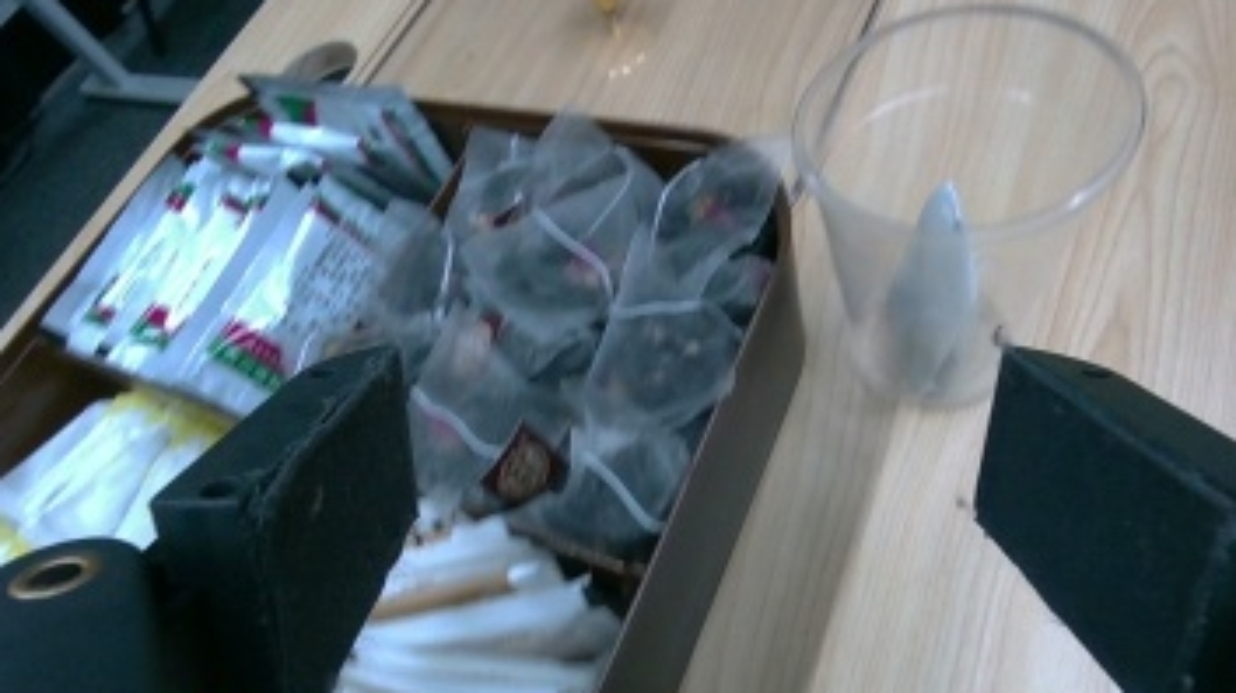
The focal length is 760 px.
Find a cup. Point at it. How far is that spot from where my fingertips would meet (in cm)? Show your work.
Where the fingertips would meet: at (712, 423), depth ~ 11.2 cm
Cup: at (971, 117), depth ~ 19.3 cm
Forward = object depth - fingertip depth = 19.3 - 11.2 = 8.1 cm
Right of the fingertips ~ 7.4 cm
Down from the fingertips ~ -7.7 cm
Total distance = sqrt(forward**2 + right**2 + down**2) = sqrt(8.1**2 + 7.4**2 + (-7.7)**2) = 13.4 cm
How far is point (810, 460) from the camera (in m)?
0.236
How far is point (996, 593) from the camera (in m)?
0.205
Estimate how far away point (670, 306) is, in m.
0.197
